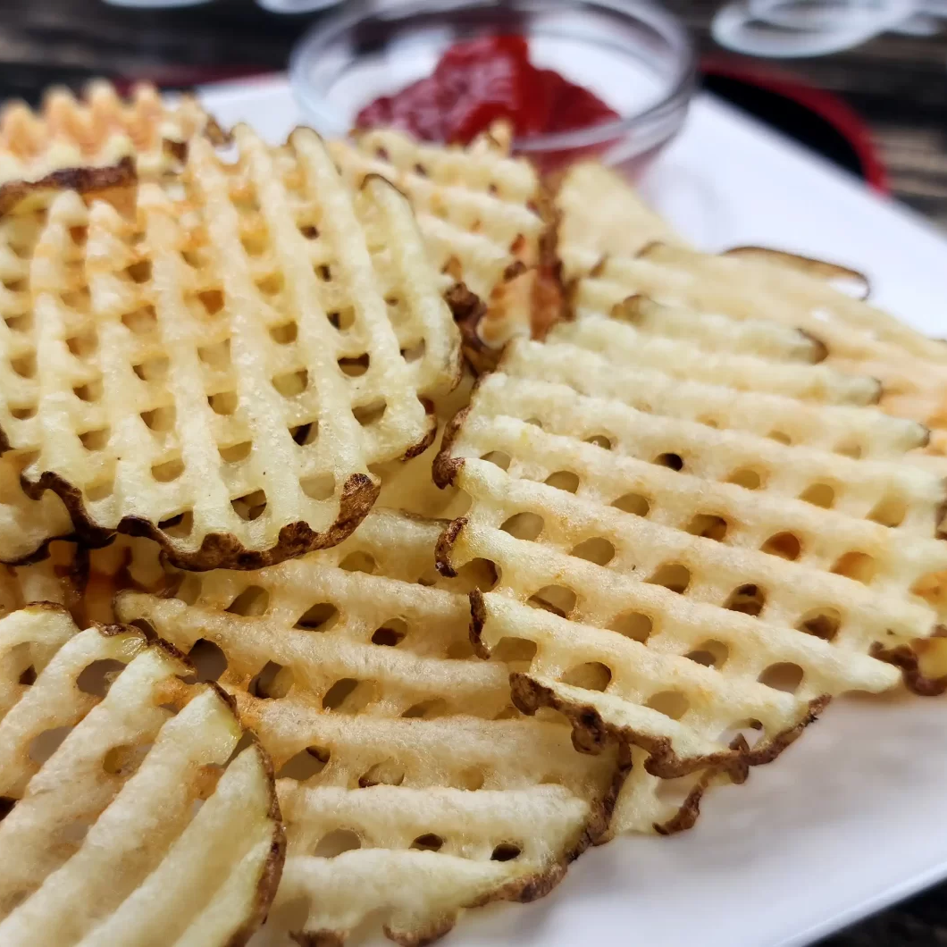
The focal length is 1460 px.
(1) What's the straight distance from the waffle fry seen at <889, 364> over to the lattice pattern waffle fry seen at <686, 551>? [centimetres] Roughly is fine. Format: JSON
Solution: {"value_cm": 4}
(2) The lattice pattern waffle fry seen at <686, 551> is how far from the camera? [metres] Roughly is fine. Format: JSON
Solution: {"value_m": 0.14}
